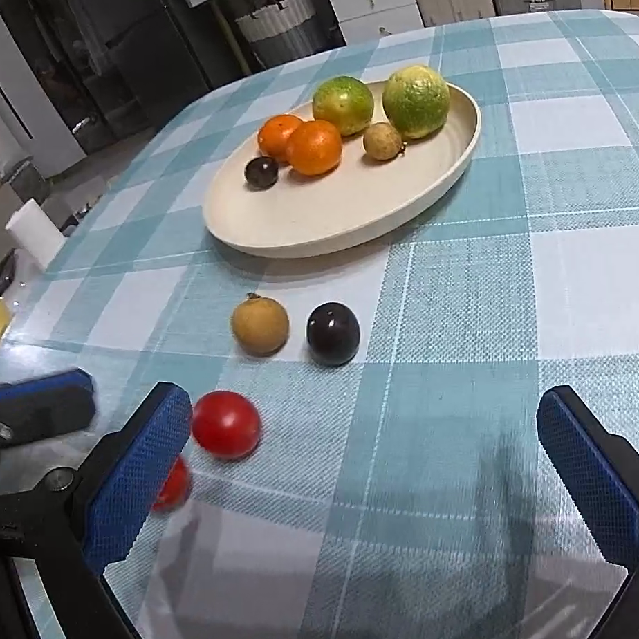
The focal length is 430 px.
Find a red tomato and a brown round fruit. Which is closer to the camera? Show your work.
Red tomato: pixel (226, 427), depth ~ 16.3 cm
Brown round fruit: pixel (261, 323), depth ~ 20.0 cm
Comparison: 16.3 < 20.0
Answer: red tomato
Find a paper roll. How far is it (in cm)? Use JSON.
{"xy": [30, 227], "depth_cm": 56.0}
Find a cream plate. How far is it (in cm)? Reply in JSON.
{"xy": [307, 217], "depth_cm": 27.8}
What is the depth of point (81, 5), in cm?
159.0
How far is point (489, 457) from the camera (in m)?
0.144
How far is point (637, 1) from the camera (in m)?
1.511
